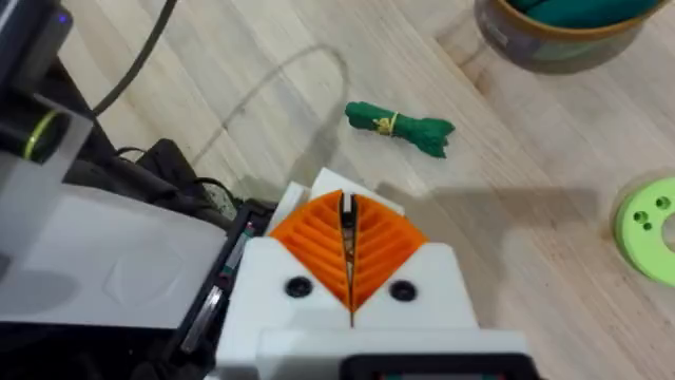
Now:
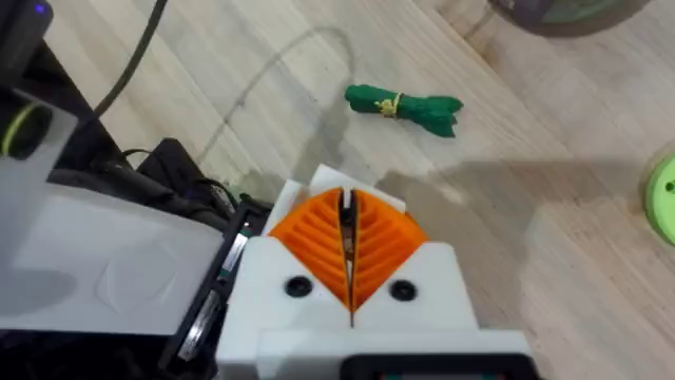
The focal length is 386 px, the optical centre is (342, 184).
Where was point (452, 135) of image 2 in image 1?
[443, 156]
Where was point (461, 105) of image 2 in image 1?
[453, 128]
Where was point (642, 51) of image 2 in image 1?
[618, 92]
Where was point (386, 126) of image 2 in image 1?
[381, 142]
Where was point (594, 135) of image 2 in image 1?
[572, 165]
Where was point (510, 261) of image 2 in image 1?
[491, 278]
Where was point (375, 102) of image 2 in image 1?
[374, 120]
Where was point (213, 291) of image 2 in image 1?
[216, 288]
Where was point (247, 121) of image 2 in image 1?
[245, 128]
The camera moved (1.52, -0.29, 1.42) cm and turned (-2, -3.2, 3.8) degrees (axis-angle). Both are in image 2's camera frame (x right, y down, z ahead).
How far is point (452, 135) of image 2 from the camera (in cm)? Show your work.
Match in image 1: (443, 156)
Lens distortion: small
With the camera's turn undone = (443, 156) rotated by (2, 3.2, -3.8) degrees = (464, 134)
Disparity in x = 464 - 452 = 12 px
Pixels from centre = 464 - 342 = 122 px
Depth = (focal length · move right - pixels from centre · move ahead) / disparity = (386 · 1.52 - 122 · 1.42) / 12 = (586.72 - 173.24) / 12 = 413.48 / 12 = 34.5 cm
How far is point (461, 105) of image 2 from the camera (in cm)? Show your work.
Match in image 1: (453, 128)
Lens distortion: small
With the camera's turn undone = (453, 128) rotated by (2, 3.2, -3.8) degrees = (473, 105)
Disparity in x = 473 - 461 = 12 px
Pixels from centre = 473 - 342 = 131 px
Depth = (focal length · move right - pixels from centre · move ahead) / disparity = (386 · 1.52 - 131 · 1.42) / 12 = (586.72 - 186.02) / 12 = 400.7 / 12 = 33.4 cm
